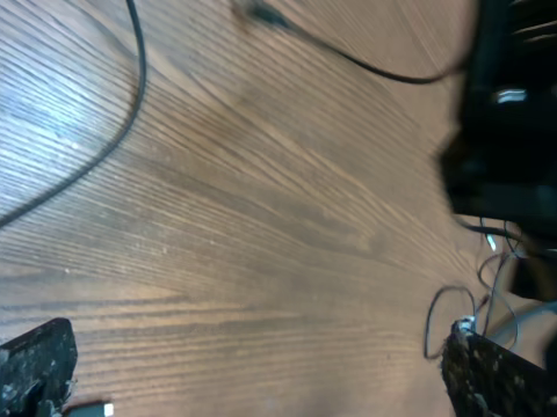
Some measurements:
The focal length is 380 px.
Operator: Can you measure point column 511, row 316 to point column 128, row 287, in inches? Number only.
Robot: 33.4
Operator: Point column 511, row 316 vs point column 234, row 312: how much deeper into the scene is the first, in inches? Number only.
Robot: 19.2
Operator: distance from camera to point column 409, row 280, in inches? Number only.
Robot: 22.3
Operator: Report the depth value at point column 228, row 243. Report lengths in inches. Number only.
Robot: 12.8
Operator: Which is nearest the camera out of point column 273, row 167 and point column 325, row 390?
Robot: point column 273, row 167
